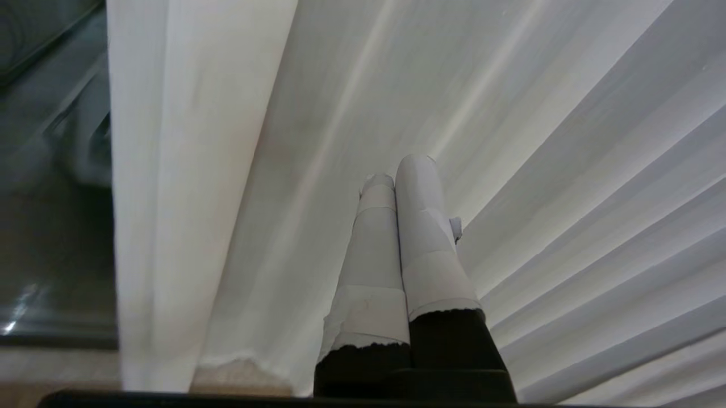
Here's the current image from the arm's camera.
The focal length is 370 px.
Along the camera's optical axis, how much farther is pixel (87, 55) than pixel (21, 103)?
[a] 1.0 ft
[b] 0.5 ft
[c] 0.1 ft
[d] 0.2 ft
[a]

